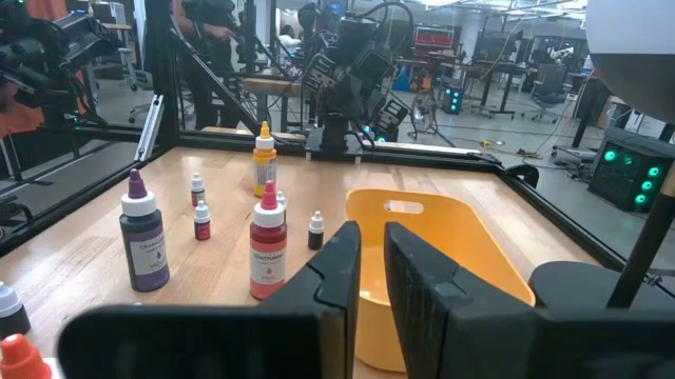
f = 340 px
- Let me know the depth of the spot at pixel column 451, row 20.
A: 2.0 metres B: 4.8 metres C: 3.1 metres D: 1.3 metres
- B
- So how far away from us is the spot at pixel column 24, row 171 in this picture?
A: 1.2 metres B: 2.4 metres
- B
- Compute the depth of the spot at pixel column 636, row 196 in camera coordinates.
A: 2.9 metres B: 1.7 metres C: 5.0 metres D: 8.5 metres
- A
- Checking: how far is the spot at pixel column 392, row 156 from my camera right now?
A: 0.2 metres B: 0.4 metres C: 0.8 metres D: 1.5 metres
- C
